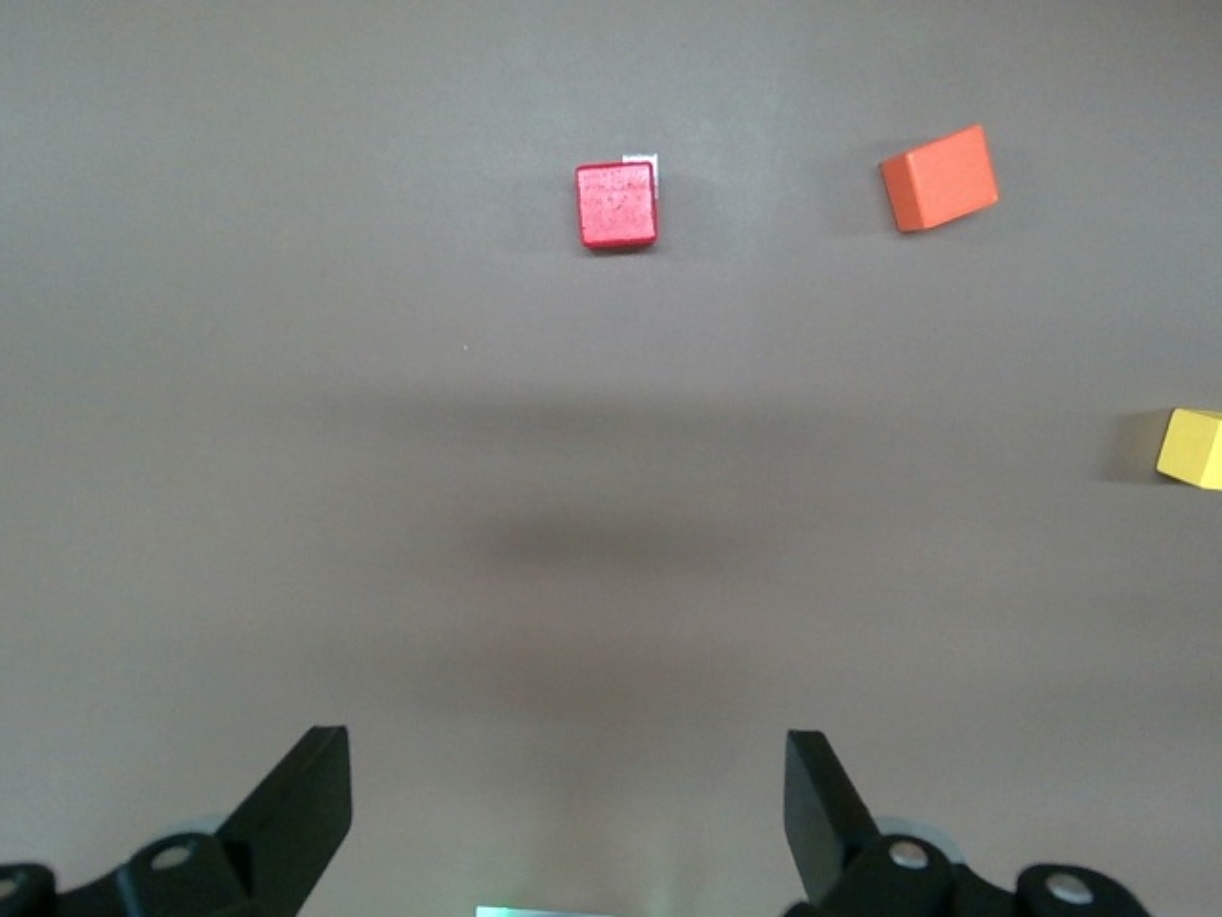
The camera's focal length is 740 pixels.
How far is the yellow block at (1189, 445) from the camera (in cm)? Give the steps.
True size ≈ 5.4 cm
Endpoints: (1189, 409), (1189, 482)
Apparent size = 482 - 409 = 73 px
Distance = focal length * true size / apparent size = 740 * 5.4 / 73 = 54.7 cm
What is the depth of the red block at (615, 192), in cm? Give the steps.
True size ≈ 5.2 cm
Endpoints: (613, 162), (620, 246)
Apparent size = sqrt((620 - 613)^2 + (246 - 162)^2) = 84 px
Distance = focal length * true size / apparent size = 740 * 5.2 / 84 = 45.8 cm
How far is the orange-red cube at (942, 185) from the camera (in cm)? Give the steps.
True size ≈ 5.0 cm
Endpoints: (927, 144), (955, 218)
Apparent size = sqrt((955 - 927)^2 + (218 - 144)^2) = 79 px
Distance = focal length * true size / apparent size = 740 * 5.0 / 79 = 46.8 cm
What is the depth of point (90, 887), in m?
0.105
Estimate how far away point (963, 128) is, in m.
0.467
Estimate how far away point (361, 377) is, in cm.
55.5
